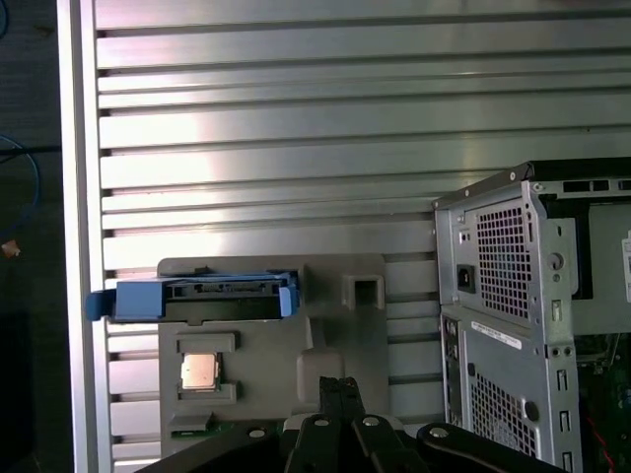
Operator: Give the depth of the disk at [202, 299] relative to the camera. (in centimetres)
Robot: The camera is 22.3 centimetres from the disk at [202, 299].
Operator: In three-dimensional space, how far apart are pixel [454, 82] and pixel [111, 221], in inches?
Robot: About 14.4 inches apart.
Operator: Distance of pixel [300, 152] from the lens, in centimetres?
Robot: Estimated at 38.2 centimetres.
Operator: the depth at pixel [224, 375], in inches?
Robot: About 14.4 inches.
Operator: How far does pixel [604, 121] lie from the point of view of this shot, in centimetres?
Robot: Roughly 39.3 centimetres from the viewpoint.
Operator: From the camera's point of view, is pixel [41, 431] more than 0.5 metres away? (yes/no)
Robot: yes
